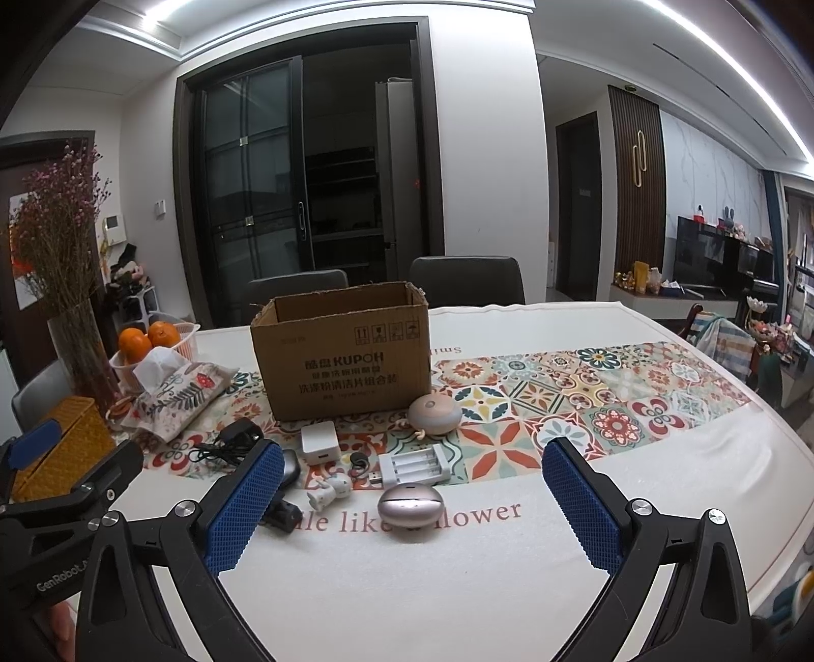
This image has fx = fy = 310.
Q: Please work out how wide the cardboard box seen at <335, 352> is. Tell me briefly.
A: It's about 22.5 cm across.
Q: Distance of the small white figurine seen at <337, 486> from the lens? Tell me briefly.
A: Close to 29.2 cm.
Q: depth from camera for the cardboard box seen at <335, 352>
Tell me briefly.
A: Roughly 38.5 cm from the viewpoint.
